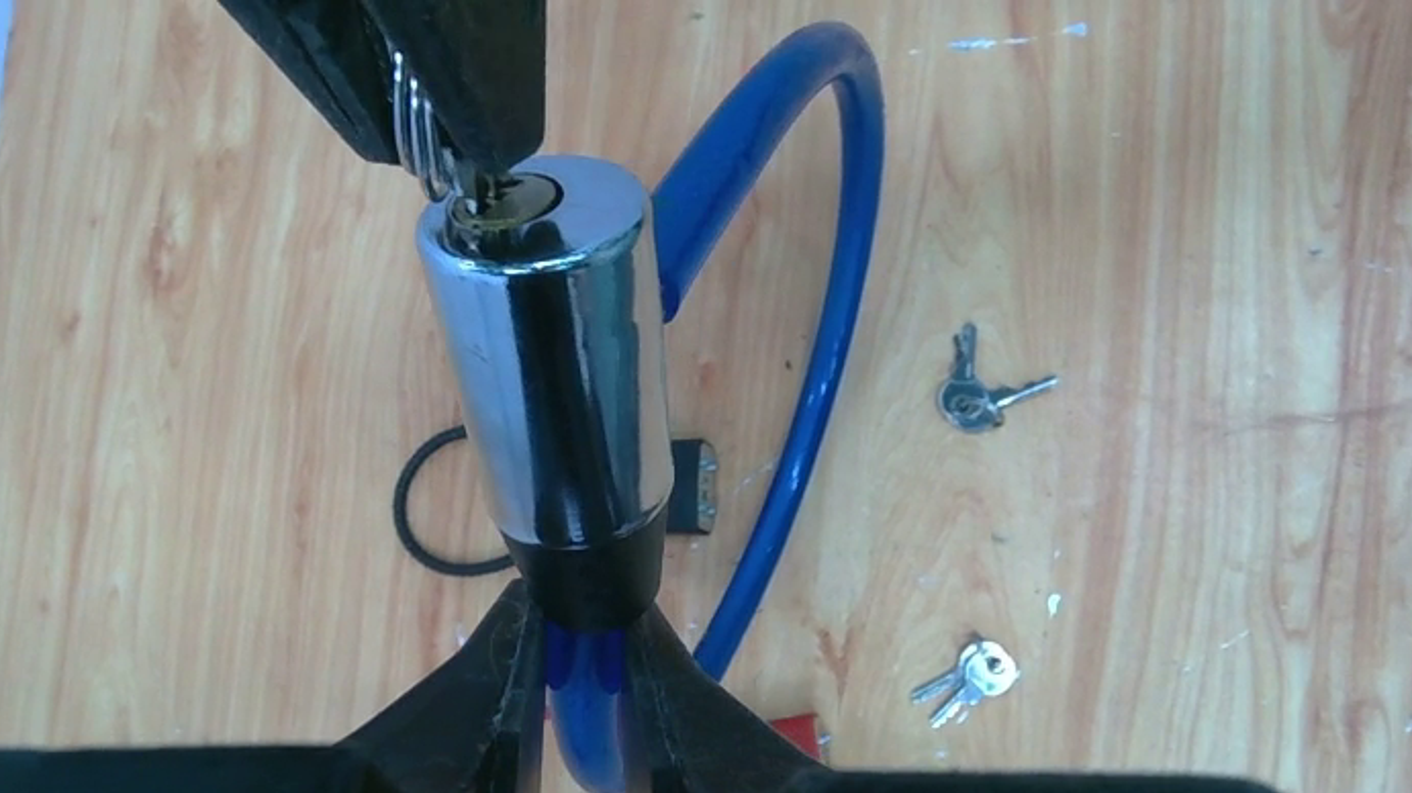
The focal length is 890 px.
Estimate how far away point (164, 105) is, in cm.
45.5
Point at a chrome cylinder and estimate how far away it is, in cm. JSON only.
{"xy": [536, 254], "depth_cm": 8.4}
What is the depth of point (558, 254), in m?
0.08
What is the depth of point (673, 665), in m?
0.11
